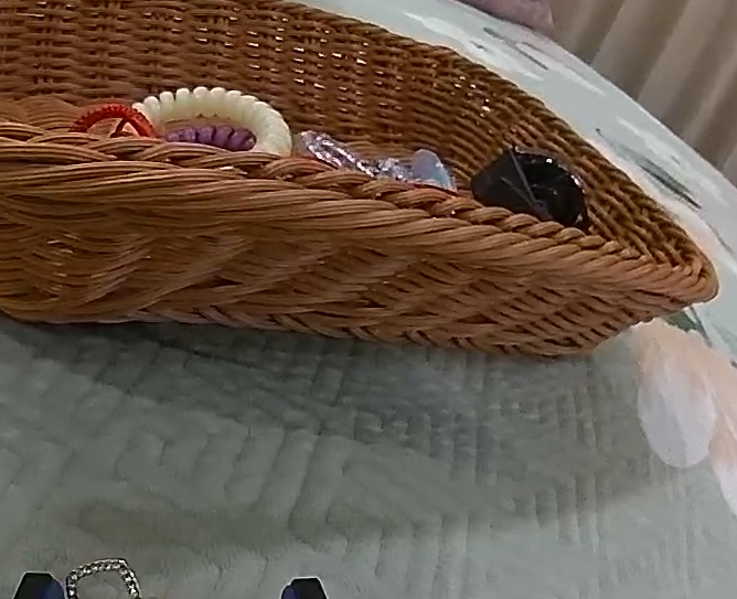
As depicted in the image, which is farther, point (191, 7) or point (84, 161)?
point (191, 7)

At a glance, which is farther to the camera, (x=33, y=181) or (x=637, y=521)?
(x=637, y=521)

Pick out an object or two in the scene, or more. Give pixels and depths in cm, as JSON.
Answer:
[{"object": "wicker basket", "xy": [306, 260], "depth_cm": 17.0}]

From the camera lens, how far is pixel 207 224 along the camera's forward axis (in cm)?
13.1

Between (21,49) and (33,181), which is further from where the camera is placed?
(21,49)

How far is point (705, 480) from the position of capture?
10.08 inches

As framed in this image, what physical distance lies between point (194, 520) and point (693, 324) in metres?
0.348

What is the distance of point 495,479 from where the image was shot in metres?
0.194

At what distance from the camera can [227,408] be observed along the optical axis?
0.544 ft

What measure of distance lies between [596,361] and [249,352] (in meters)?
0.163

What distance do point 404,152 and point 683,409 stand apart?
0.181m

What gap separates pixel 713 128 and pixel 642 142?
40.51 inches

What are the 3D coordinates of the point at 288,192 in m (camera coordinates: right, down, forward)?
(-0.015, -0.021, 0.129)

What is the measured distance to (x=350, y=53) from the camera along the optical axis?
31.4 centimetres

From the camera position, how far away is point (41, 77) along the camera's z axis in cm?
24.1

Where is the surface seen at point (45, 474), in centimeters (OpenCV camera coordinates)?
(-6.7, 3.6, 12.8)

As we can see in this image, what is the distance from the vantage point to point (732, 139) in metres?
1.651

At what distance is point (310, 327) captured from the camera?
0.201 meters
